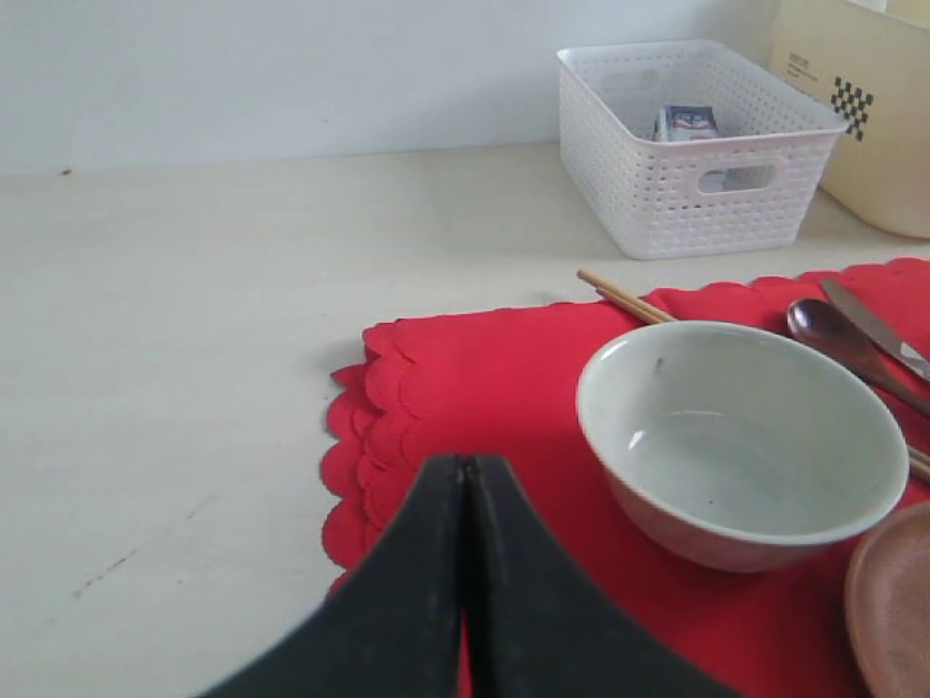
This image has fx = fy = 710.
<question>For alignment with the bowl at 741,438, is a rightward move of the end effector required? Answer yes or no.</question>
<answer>yes</answer>
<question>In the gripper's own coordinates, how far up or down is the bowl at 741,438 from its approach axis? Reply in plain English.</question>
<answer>Go 10.7 cm down.</answer>
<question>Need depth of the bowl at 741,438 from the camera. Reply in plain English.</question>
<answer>Somewhere near 35.1 cm.</answer>
